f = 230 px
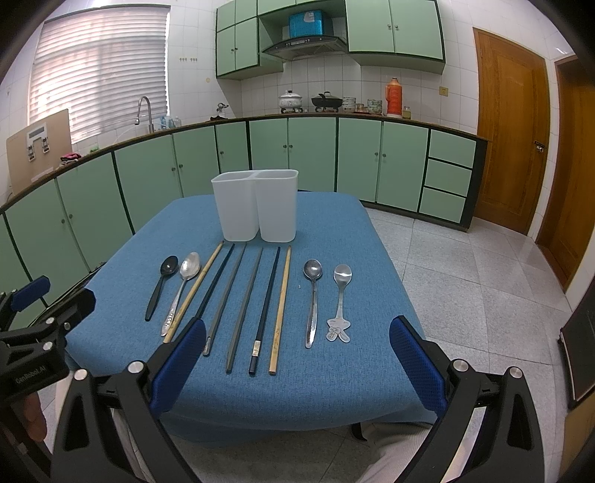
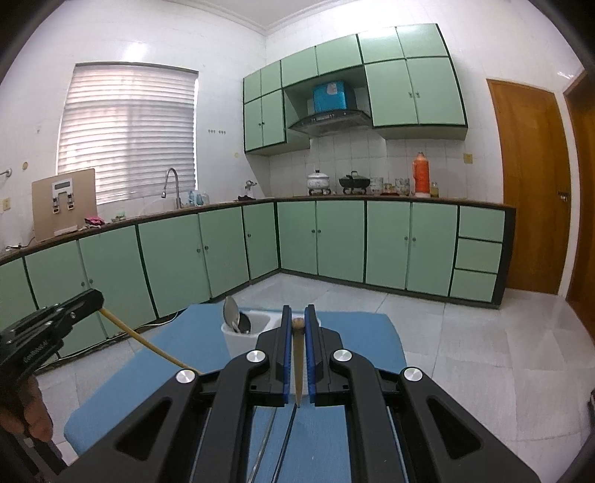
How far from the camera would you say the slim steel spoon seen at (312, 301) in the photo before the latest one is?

0.284 metres.

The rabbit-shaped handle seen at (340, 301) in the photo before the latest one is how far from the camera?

0.294 metres.

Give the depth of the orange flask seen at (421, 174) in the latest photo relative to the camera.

1.454 metres.

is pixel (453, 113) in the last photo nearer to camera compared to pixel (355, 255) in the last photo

Yes.

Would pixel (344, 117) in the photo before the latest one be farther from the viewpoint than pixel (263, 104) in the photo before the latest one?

No.

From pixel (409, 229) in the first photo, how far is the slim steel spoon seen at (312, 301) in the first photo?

1.526 metres.

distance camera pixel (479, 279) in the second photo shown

1.285 metres.

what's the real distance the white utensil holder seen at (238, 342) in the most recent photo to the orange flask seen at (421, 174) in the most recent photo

1.680 metres.

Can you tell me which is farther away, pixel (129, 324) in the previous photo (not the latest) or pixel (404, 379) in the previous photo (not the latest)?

Pixel (129, 324) in the previous photo (not the latest).

